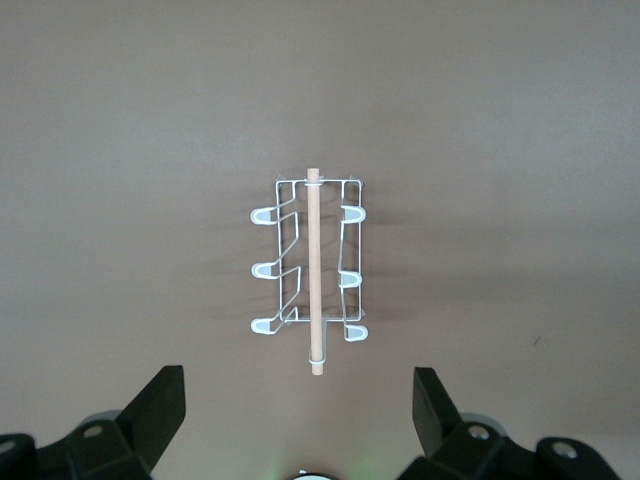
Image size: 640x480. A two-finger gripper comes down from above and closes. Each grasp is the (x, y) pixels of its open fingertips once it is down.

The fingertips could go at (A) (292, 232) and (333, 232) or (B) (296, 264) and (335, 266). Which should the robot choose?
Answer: B

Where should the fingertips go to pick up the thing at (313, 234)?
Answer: [[302, 271], [329, 271]]

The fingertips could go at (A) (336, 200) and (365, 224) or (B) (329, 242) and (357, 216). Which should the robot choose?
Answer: A

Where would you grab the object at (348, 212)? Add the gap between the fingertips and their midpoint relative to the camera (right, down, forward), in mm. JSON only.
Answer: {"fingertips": [[351, 196], [351, 228]], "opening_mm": 41, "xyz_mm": [36, -40, 489]}

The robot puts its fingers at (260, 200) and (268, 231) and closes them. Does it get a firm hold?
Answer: Yes

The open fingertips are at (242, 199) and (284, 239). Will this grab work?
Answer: Yes

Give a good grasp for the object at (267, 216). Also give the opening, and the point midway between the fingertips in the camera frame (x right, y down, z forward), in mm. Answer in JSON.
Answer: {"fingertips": [[264, 199], [268, 230]], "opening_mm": 40, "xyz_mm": [-72, -38, 495]}

